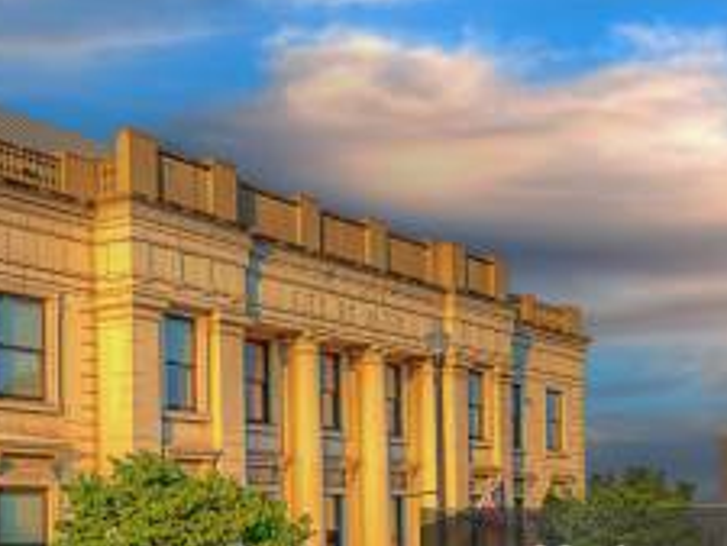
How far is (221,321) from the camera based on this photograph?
136 feet

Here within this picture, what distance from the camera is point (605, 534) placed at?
52.0m

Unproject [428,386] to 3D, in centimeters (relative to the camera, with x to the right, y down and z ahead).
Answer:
(200, 353, 5251)

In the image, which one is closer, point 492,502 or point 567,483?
point 492,502

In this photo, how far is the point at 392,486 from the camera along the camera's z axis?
50.5 metres

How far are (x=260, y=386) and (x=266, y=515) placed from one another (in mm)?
12810

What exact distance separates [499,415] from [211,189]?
1862cm

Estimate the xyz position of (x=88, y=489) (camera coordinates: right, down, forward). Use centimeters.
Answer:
(-526, 415, 3178)

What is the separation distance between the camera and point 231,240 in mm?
42047

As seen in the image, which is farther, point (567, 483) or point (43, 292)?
point (567, 483)

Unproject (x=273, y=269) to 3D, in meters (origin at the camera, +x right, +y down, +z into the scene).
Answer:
(-2.41, -0.08, 44.58)

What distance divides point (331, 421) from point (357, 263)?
4.62m

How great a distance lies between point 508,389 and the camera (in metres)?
58.9

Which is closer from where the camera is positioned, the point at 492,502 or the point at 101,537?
the point at 101,537

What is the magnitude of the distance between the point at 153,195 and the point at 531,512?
2472 centimetres

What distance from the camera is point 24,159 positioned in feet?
122

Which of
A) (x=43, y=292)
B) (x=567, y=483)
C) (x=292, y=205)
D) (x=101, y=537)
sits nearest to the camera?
(x=101, y=537)

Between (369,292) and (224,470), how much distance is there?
32.9 feet

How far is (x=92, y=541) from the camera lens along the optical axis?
31.3 meters

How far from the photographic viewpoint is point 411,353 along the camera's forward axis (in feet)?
169

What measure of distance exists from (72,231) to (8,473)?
234 inches

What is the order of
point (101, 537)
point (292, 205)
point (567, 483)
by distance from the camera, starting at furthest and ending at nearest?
point (567, 483), point (292, 205), point (101, 537)

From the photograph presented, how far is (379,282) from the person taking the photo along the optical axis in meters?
50.1
